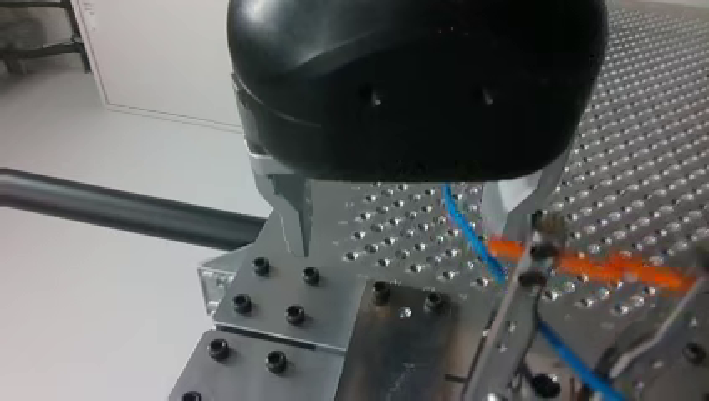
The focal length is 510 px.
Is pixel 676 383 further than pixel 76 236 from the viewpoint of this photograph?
No

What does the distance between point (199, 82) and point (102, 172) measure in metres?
0.39

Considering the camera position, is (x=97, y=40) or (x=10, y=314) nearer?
(x=10, y=314)

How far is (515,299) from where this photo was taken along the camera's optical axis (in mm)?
94

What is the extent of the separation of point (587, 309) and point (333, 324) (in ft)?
0.48

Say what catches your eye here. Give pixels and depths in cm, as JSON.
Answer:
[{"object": "post", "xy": [505, 333], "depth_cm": 10.0}]

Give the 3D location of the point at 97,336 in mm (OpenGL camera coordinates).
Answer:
(-555, -255, -1080)

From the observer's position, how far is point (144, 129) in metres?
1.63

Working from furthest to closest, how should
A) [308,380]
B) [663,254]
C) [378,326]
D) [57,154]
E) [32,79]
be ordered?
[32,79] → [57,154] → [663,254] → [378,326] → [308,380]

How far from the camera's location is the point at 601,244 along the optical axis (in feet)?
1.11

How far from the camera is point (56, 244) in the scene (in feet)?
4.15

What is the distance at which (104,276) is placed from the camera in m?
1.20

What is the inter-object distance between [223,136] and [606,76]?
1300 mm

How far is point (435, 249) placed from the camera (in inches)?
12.77

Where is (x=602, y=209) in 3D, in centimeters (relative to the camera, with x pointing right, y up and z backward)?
(17.6, 0.5, -37.0)

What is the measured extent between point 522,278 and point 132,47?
169.9 cm

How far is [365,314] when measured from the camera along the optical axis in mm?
275

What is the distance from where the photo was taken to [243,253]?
13.13 inches
